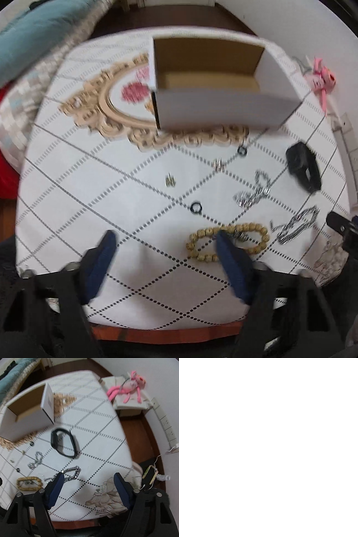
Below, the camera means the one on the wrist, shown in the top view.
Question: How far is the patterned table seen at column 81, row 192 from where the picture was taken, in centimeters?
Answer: 18.0 centimeters

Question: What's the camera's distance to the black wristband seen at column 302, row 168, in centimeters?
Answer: 17.3 centimeters

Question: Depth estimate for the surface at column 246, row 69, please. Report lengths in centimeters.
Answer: 22.8 centimeters

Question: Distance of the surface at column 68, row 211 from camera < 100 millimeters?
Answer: No

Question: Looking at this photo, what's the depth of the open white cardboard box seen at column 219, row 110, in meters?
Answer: 0.174 meters

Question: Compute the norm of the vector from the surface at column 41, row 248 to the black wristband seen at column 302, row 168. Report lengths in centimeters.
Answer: 35.9 centimeters

